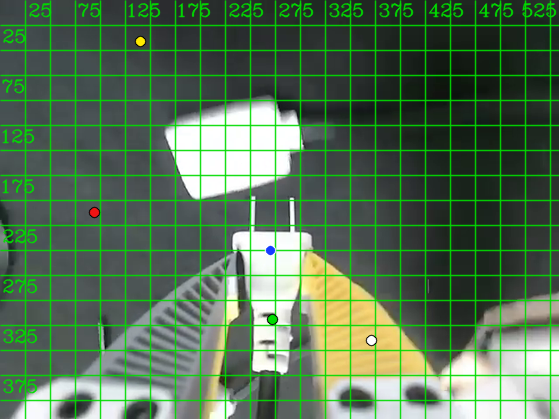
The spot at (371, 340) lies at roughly 88 millimeters from the camera.
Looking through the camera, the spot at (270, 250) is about 127 millimeters away.
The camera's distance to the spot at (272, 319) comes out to 121 millimeters.
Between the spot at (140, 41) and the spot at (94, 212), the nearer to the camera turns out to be the spot at (140, 41).
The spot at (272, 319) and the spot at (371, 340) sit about 40 millimeters from each other.
